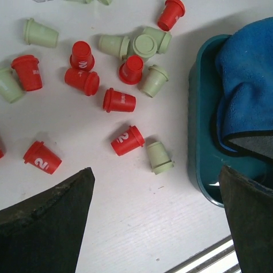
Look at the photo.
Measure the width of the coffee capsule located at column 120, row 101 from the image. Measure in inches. 1.1
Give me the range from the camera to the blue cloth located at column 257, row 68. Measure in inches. 12.1
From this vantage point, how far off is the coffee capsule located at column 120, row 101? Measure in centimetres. 32.2
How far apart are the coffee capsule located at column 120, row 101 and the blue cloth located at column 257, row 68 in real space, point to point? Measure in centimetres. 19.5
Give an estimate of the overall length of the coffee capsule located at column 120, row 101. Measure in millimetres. 46
